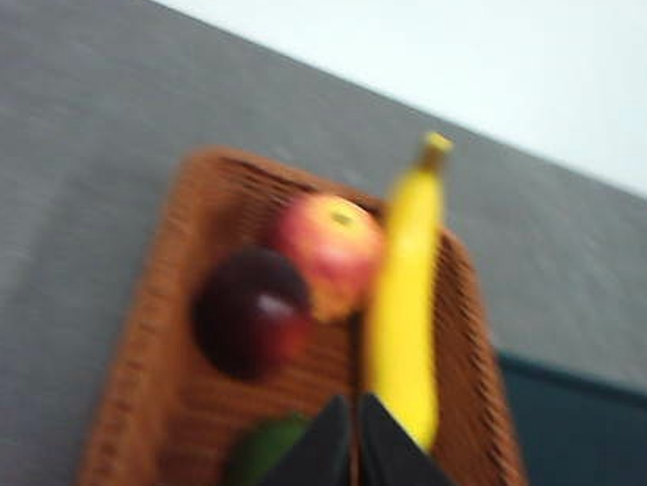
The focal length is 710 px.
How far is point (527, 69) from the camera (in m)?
0.77
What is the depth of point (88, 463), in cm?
25.9
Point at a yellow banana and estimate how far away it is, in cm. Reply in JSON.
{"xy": [400, 311], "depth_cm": 41.2}
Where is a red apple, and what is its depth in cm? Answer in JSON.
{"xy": [331, 237], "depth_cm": 40.0}
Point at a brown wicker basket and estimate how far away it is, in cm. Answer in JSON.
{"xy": [171, 420], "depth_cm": 34.0}
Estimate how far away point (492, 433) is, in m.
0.36
